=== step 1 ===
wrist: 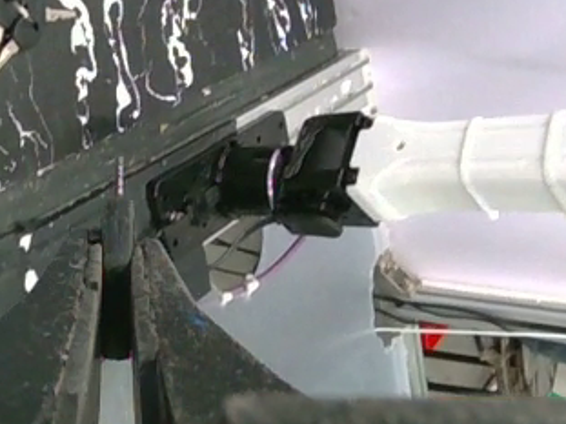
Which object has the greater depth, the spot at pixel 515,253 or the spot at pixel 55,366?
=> spot at pixel 515,253
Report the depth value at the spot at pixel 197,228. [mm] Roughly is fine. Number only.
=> 663
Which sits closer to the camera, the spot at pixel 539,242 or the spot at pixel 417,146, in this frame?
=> spot at pixel 417,146
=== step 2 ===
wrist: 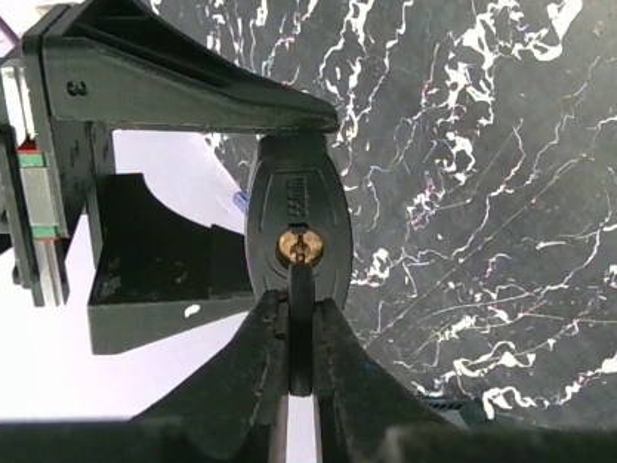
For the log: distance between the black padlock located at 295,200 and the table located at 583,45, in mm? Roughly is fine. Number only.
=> 259
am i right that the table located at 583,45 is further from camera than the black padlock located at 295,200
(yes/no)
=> yes
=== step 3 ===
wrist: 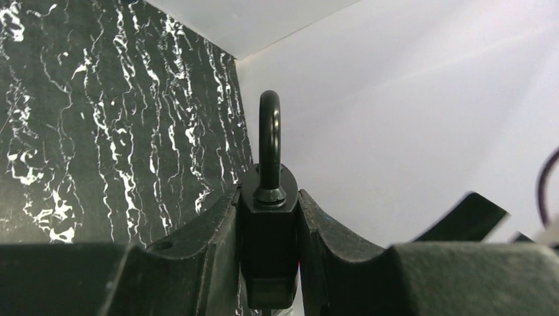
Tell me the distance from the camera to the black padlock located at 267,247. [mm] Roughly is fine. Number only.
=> 116
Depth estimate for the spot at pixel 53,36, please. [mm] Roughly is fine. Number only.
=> 409
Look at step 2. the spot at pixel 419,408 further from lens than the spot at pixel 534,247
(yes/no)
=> no
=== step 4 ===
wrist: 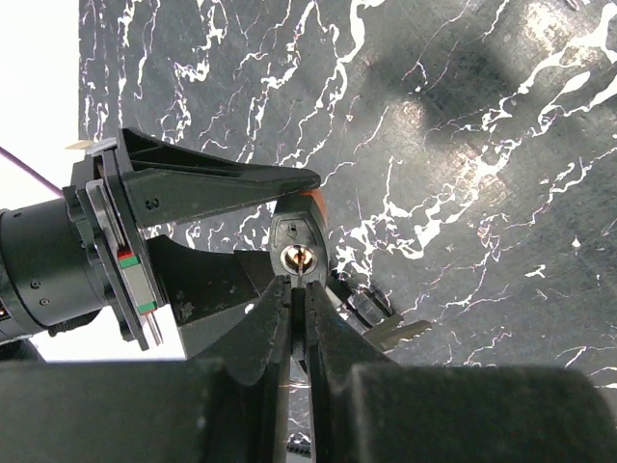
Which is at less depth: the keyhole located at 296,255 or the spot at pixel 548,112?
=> keyhole located at 296,255
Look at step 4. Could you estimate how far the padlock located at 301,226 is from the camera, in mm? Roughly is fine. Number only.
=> 170
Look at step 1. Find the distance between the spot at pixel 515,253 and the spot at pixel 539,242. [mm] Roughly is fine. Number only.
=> 29
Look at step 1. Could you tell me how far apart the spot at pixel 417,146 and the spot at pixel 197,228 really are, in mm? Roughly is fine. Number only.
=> 196
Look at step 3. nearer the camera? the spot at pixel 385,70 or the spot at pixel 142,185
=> spot at pixel 142,185
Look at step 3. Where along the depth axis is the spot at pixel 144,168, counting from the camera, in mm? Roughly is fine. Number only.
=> 487
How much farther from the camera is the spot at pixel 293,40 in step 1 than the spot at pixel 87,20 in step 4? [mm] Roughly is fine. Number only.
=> 228
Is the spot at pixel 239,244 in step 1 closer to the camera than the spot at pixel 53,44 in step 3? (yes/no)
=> no
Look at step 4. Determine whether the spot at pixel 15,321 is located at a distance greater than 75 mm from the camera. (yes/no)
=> yes
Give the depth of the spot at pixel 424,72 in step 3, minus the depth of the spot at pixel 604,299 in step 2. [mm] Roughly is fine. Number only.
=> 215
